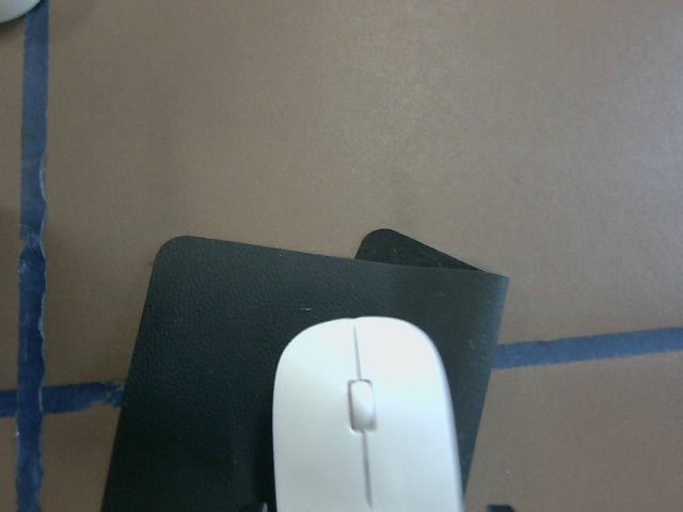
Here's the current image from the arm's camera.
**Question:** What distance separates the spot at (x=232, y=137) from the camera? (in mm) A rough figure will do.
**Answer:** 210 mm.

**Question:** How far does the white mouse at pixel (x=362, y=427) lie from the point of view of this shot? (in mm) A rough figure will do.
**Answer:** 164 mm.

**Question:** Is the separation between the spot at (x=133, y=98) and the camera under 510 mm? Answer yes or no.
**Answer:** Yes.

**Question:** Depth to the spot at (x=185, y=125), please. (in mm) A rough figure will do.
**Answer:** 209 mm.

**Question:** Where along the depth axis is the spot at (x=415, y=121), counting from the camera? (in mm) A rough figure will do.
**Answer:** 221 mm.

**Question:** Checking: how far is the spot at (x=99, y=275) from my camera right now? (in mm) A rough figure will do.
**Answer:** 193 mm.

